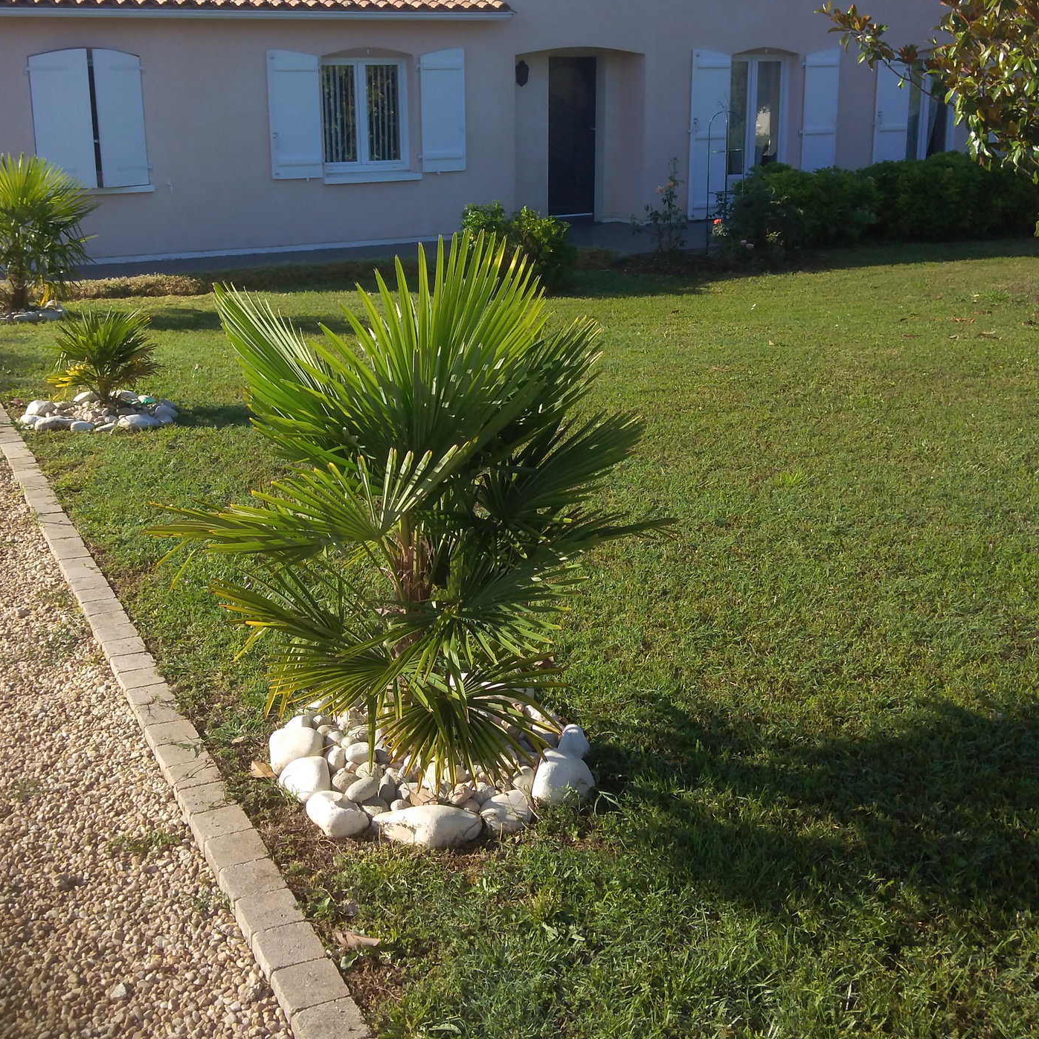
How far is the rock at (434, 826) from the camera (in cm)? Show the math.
Opposite edges: (372, 823), (483, 828)
True size ≈ 28.5 cm
Apparent size = sqrt((483 - 372)^2 + (828 - 823)^2) = 111 px
Focal length ≈ 1190 px
Depth = focal length * true size / apparent size = 1190 * 28.5 / 111 = 305.5 cm
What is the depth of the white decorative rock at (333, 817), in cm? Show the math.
Opposite edges: (314, 792), (356, 834)
True size ≈ 13.8 cm
Apparent size = sqrt((356 - 314)^2 + (834 - 792)^2) = 59 px
Depth = focal length * true size / apparent size = 1190 * 13.8 / 59 = 278.3 cm
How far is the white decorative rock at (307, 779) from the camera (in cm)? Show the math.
Opposite edges: (277, 779), (330, 779)
True size ≈ 13.0 cm
Apparent size = 330 - 277 = 53 px
Depth = focal length * true size / apparent size = 1190 * 13.0 / 53 = 291.9 cm
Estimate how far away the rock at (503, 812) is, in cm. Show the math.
Opposite edges: (485, 824), (529, 802)
True size ≈ 13.0 cm
Apparent size = sqrt((529 - 485)^2 + (824 - 802)^2) = 49 px
Depth = focal length * true size / apparent size = 1190 * 13.0 / 49 = 315.7 cm
